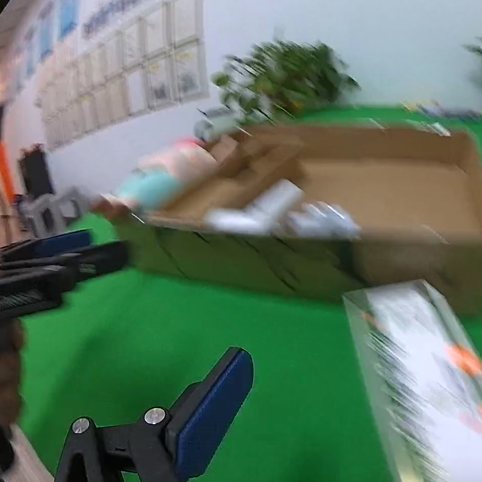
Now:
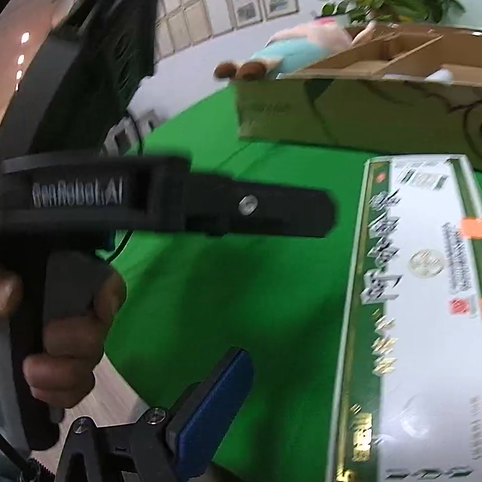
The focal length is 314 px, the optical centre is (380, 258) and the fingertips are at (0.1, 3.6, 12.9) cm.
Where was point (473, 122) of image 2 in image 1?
[279, 264]
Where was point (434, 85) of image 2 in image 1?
[248, 237]
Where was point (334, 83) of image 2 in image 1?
[175, 232]
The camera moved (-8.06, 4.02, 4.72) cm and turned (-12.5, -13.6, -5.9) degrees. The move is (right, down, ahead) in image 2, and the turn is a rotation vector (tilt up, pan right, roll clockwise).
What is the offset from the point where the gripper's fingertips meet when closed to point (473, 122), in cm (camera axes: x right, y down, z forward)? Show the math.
Same point in image 1: (279, 264)
Lens distortion: too large to triangulate
Depth ≈ 19.2 cm
Right of the camera ≈ 6.4 cm
Down from the camera ≈ -9.3 cm
Offset = (right, down, depth) − fingertips = (6.4, -9.3, 19.2) − (0.1, 3.6, 12.9) = (6.3, -12.9, 6.3) cm
Between the fingers? no
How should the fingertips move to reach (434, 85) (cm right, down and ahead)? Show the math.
Same point in image 1: (248, 237)
Lens distortion: too large to triangulate
Depth ≈ 18.3 cm
Right of the camera ≈ 3.6 cm
Down from the camera ≈ -11.5 cm
Offset = (right, down, depth) − fingertips = (3.6, -11.5, 18.3) − (0.1, 3.6, 12.9) = (3.5, -15.1, 5.4) cm
Between the fingers? no
